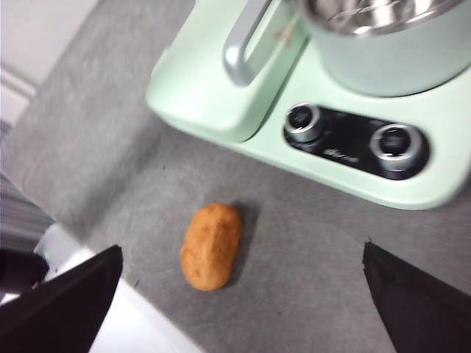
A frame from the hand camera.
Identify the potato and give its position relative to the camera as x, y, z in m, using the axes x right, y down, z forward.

(-0.031, 0.073, 0.333)

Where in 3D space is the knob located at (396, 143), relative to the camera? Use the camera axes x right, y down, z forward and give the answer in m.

(0.121, -0.025, 0.260)

